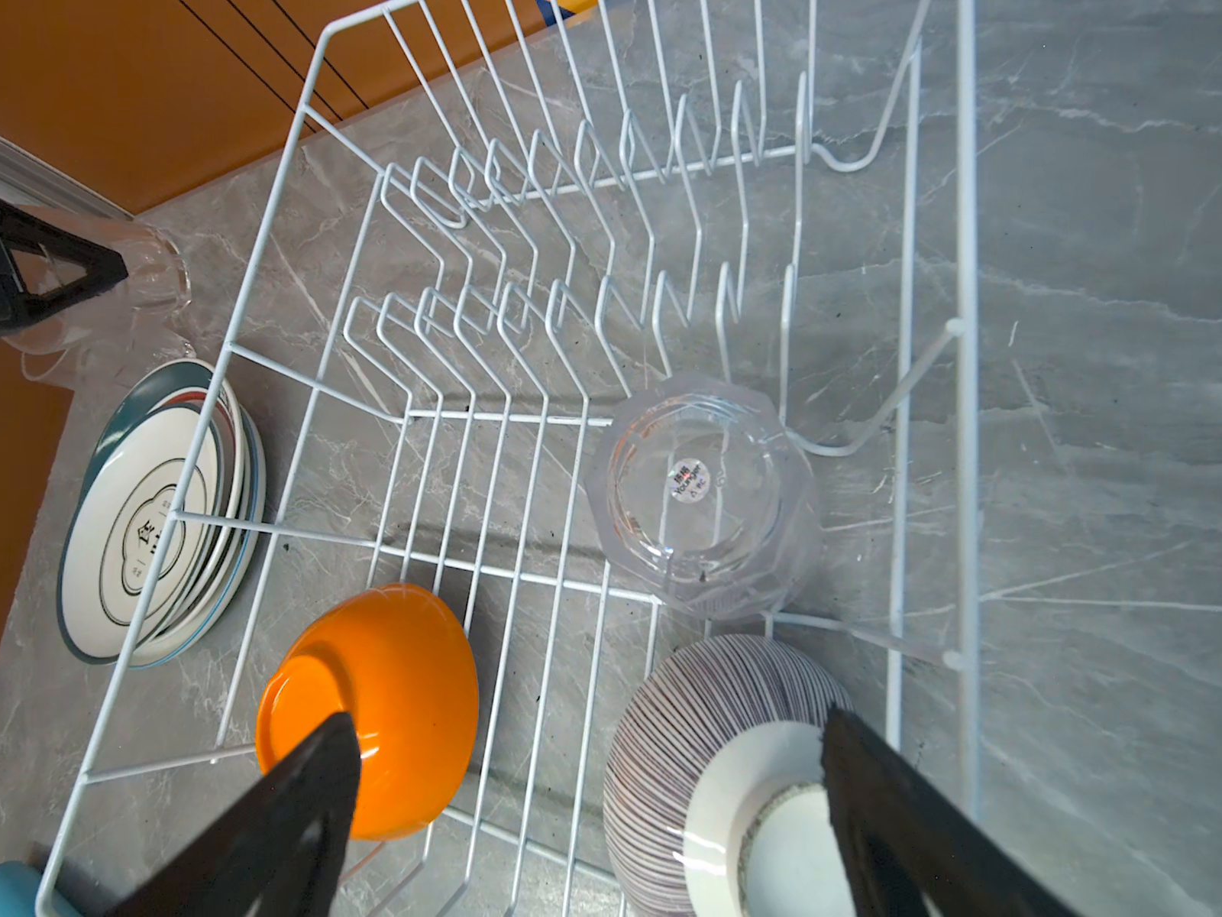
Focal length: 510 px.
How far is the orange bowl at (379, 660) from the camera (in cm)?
23.8
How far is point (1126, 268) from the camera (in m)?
0.223
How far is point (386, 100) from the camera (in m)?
0.513
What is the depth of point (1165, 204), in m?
0.224
